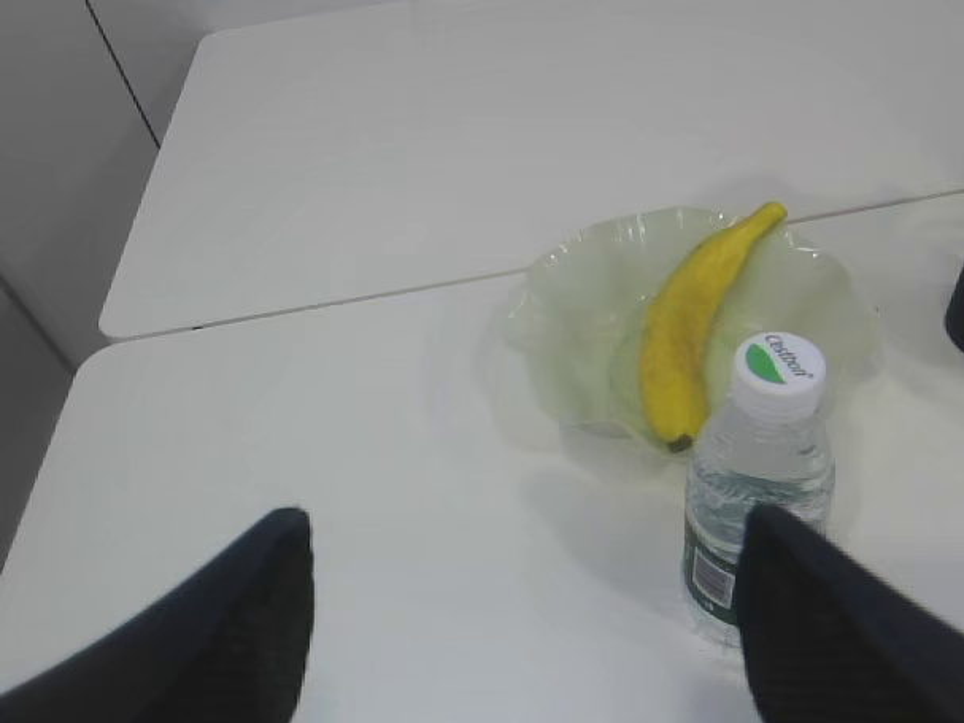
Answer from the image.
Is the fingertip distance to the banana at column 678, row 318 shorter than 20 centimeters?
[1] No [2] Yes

[1]

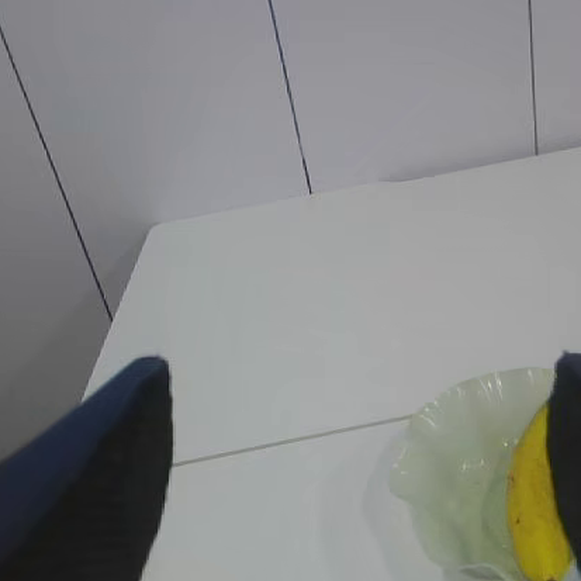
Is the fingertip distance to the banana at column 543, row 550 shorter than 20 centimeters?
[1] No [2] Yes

[1]

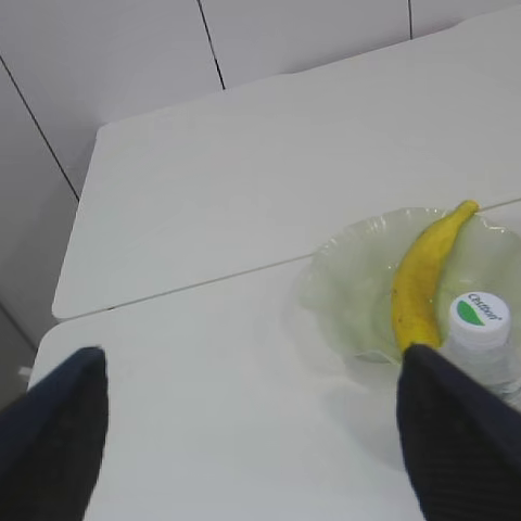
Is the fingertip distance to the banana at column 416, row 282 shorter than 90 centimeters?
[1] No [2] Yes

[2]

